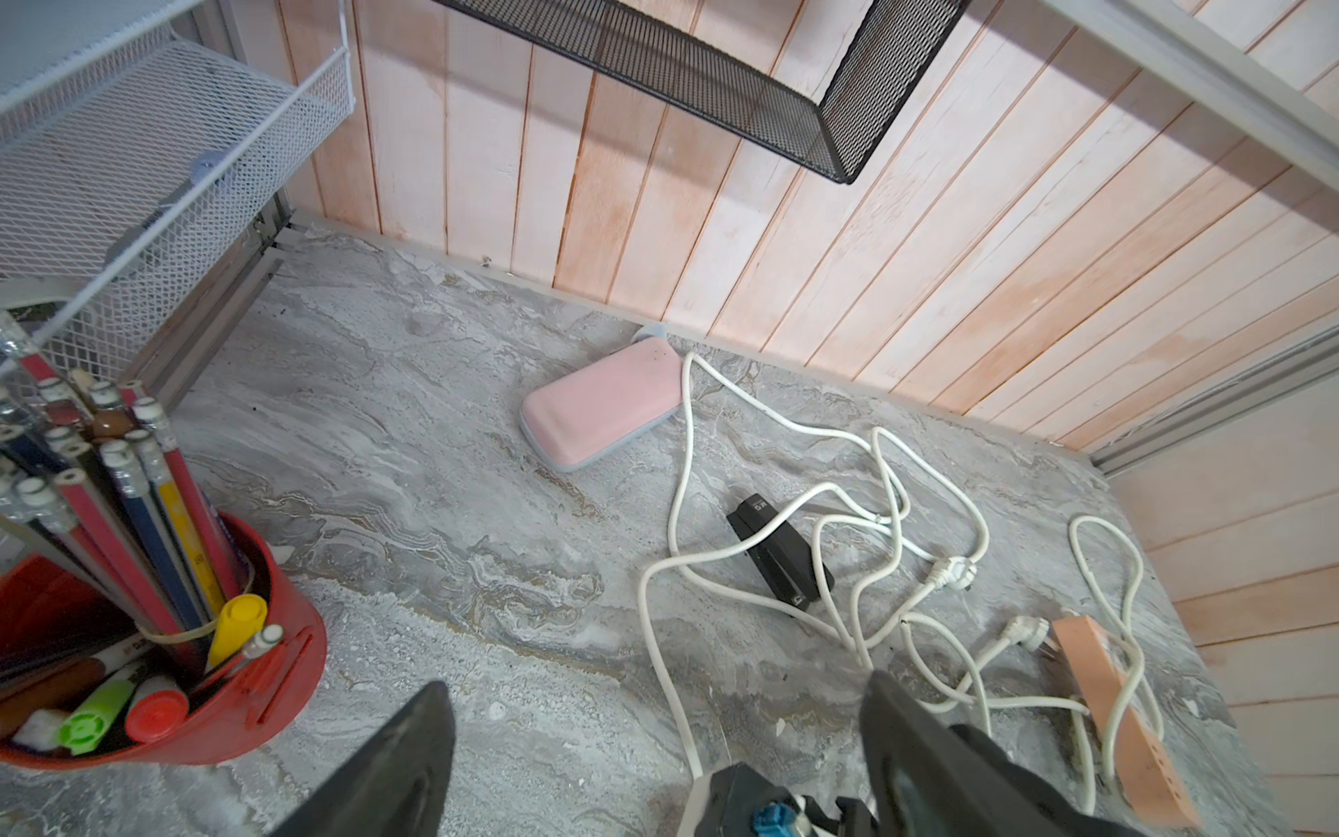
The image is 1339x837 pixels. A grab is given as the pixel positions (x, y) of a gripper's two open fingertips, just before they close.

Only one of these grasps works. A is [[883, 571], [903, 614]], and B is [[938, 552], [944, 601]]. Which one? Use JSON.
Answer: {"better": "B", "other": "misses"}

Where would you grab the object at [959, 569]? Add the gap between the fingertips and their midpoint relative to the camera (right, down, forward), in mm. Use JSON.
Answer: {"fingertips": [[919, 553], [941, 601]], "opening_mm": 46, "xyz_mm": [278, 141, 476]}

